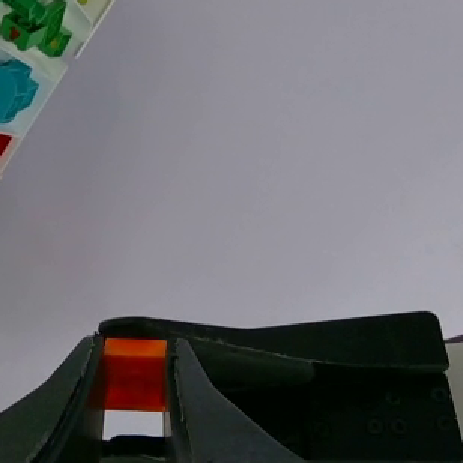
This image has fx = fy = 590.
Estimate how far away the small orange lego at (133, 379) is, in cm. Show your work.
Actual size ≈ 1.7 cm
Edges: (133, 411), (135, 339)
Size in pixels = √((135 - 133)² + (411 - 339)²) = 72 px
Distance from the camera = focal length × actual size / size in pixels = 590 × 1.7 / 72 = 13.9 cm
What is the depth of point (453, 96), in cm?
72.3
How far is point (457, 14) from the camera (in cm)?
70.5
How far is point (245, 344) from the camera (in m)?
0.169
